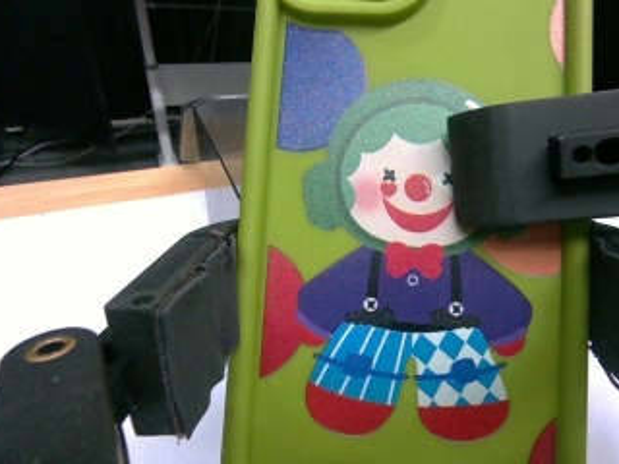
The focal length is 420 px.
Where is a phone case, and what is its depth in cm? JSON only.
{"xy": [409, 358], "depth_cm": 8.2}
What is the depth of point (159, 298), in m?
0.061
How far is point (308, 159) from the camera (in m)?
0.085
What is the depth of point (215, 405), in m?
0.216
